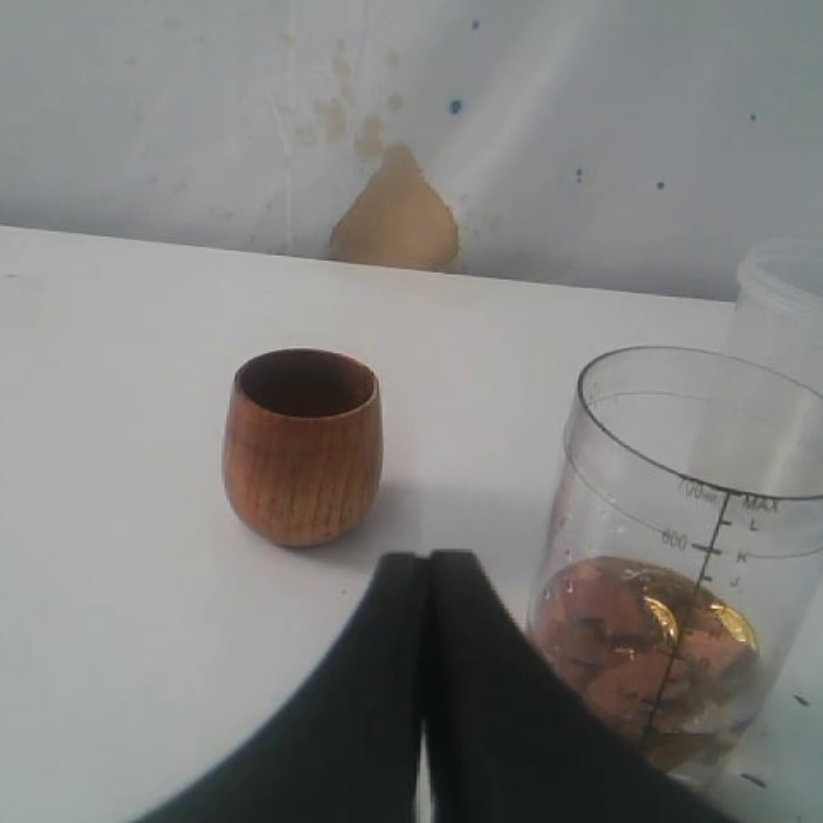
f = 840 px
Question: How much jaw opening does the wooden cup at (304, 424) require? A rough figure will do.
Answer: around 7 cm

